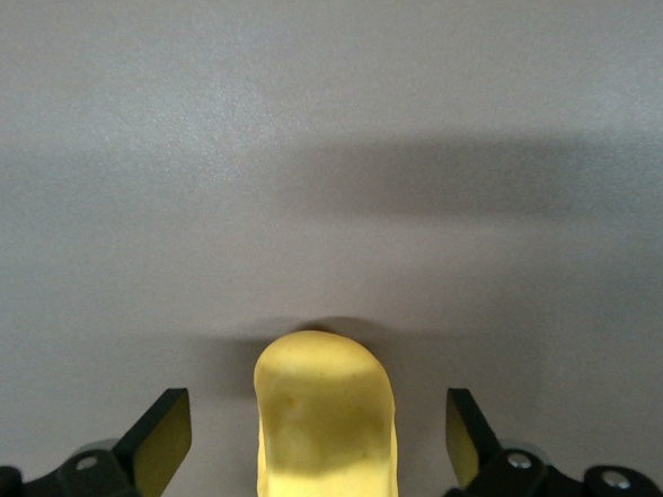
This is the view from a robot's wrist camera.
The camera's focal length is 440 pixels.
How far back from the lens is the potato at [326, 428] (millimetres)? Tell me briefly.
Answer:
From the viewpoint of this photo, the potato at [326, 428] is 150 mm away.
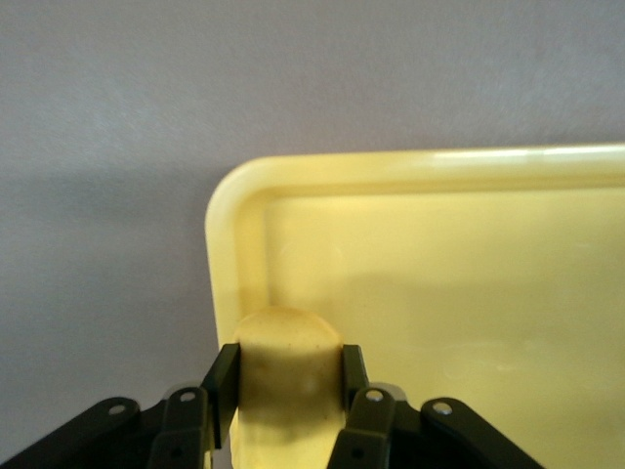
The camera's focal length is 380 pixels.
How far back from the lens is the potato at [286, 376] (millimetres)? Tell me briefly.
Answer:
From the viewpoint of this photo, the potato at [286, 376] is 151 mm away.
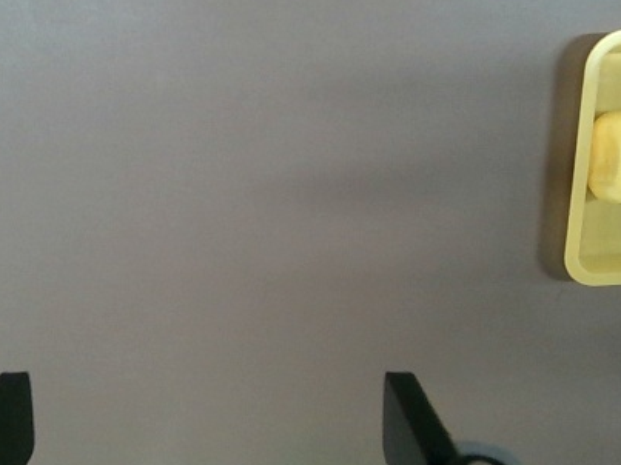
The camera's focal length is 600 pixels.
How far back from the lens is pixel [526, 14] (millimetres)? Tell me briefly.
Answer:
From the viewpoint of this photo, pixel [526, 14] is 587 mm away.
